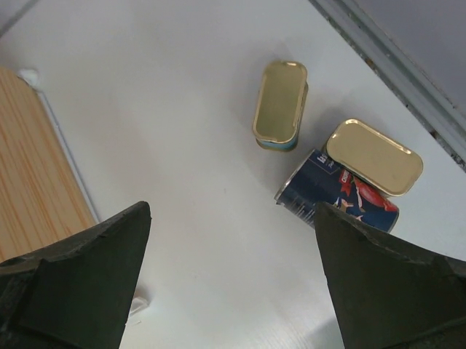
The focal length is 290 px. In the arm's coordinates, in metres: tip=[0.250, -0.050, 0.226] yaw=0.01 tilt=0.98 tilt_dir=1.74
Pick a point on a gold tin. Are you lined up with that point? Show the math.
Gold tin: pixel (387, 165)
Going straight down, the gripper lands at: (270, 198)
Offset right in the picture ≈ 0.125 m
Offset up in the picture ≈ 0.036 m
Picture right, in the arm's axes = (cos(yaw), sin(yaw)) = (cos(0.01), sin(0.01)) = (1.000, 0.010)
Picture up, in the arm's axes = (-sin(yaw), cos(yaw)) = (-0.010, 1.000)
Move = offset right × picture right + offset up × picture up = 0.125 × (1.000, 0.010) + 0.036 × (-0.010, 1.000) = (0.125, 0.037) m
Target = tip + move = (0.250, -0.050) + (0.125, 0.037) = (0.375, -0.013) m
Distance to move = √(0.125² + 0.037²) = 0.130 m
Lined up (within 0.02 m)? 0.130 ≥ 0.02, so no
